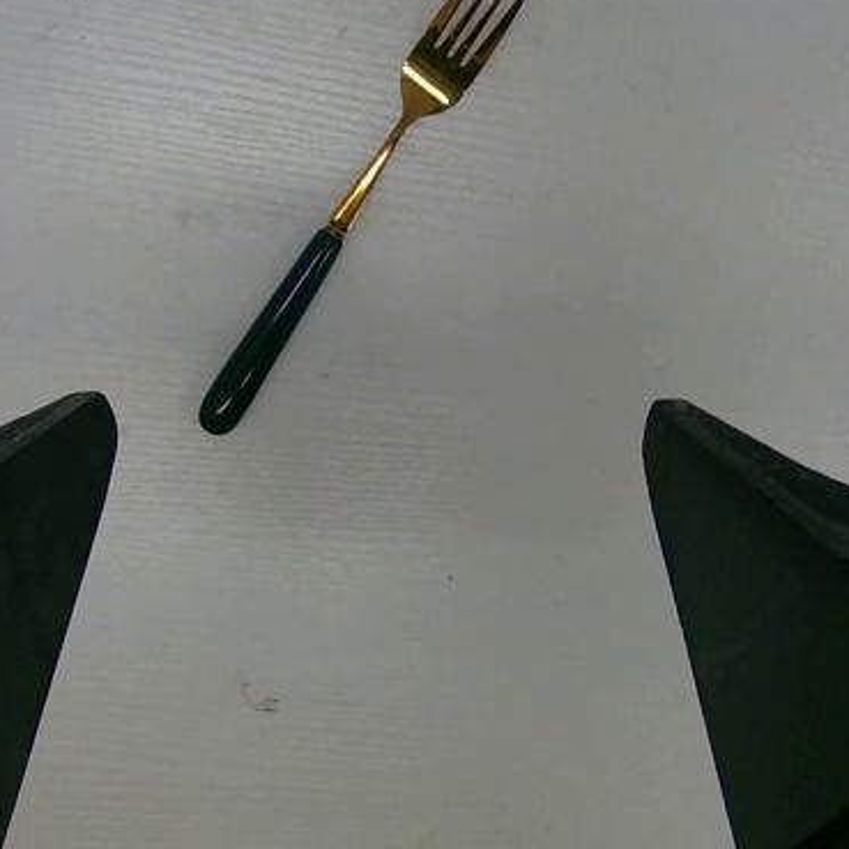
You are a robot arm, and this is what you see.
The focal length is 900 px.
Given that the fork at <449, 56> won't move, must the dark green handle at <233, 389> go left or right to reach it? right
Does a forward move of 6 in take the gripper's fingertips past the dark green handle at <233, 389>? yes
Judging by the image, which way, down or up, should the dark green handle at <233, 389> go to reach the fork at <449, 56>? up
